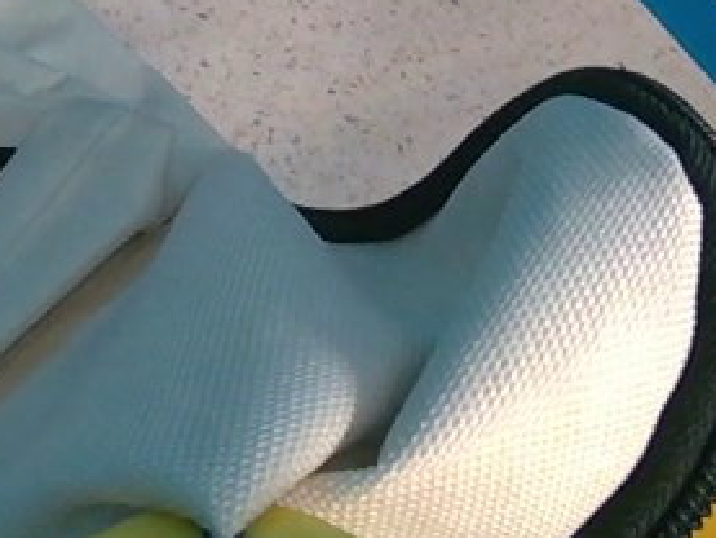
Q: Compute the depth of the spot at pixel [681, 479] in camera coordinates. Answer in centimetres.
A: about 10.5 cm
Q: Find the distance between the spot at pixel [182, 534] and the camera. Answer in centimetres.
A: about 8.4 cm
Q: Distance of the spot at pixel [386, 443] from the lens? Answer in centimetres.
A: about 9.4 cm
